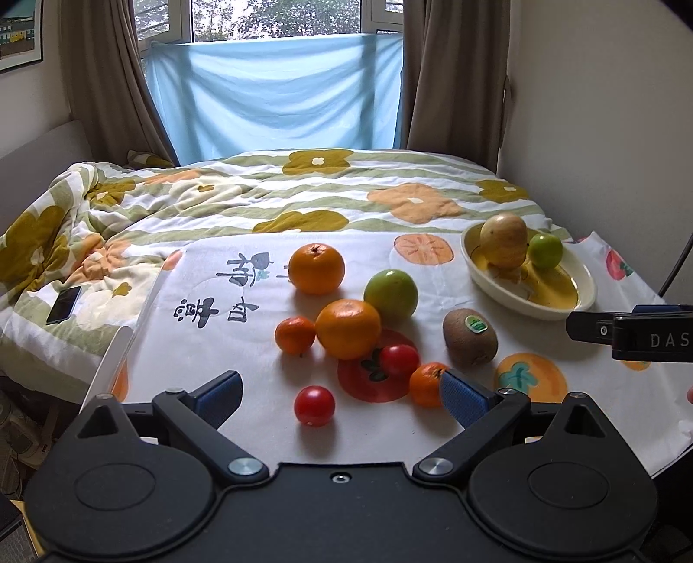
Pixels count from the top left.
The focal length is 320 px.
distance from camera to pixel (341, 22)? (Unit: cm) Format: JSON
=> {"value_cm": 115.0}
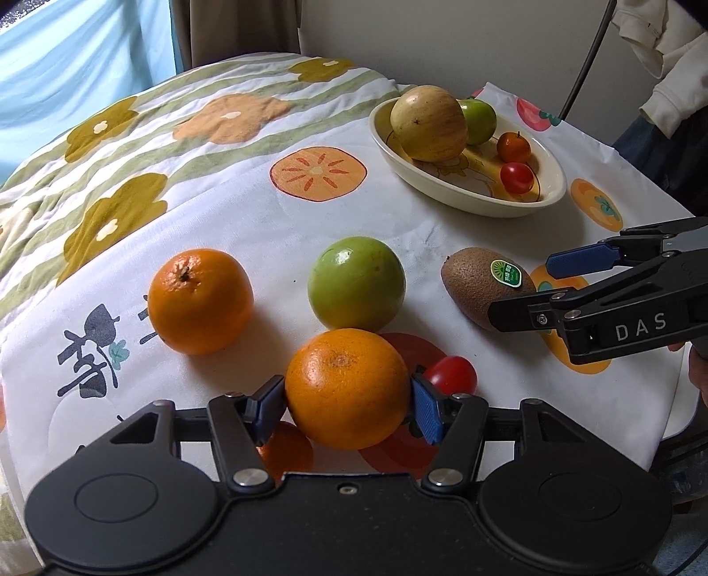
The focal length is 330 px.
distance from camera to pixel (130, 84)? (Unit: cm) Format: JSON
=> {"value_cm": 92.1}
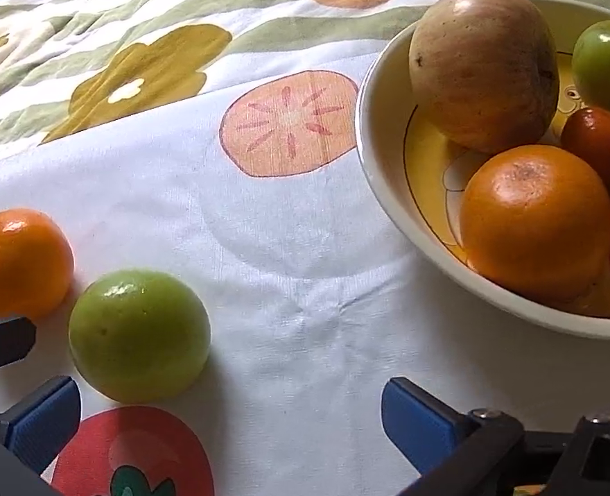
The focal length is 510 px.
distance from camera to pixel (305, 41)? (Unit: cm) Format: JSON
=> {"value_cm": 61.2}
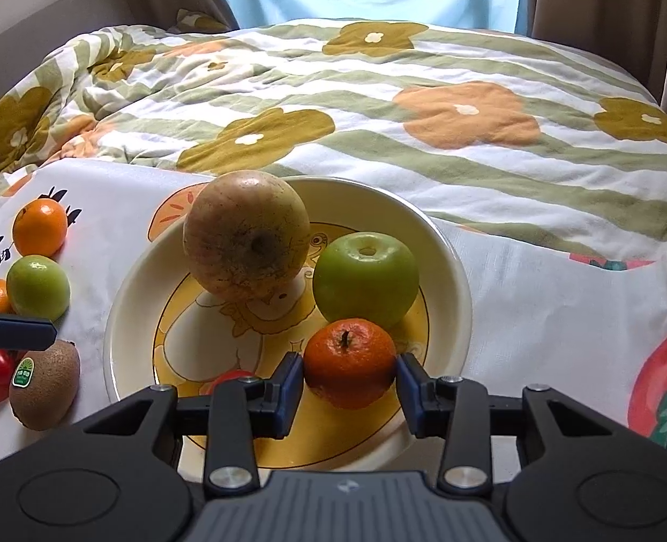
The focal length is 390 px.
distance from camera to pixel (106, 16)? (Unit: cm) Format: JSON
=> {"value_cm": 124.6}
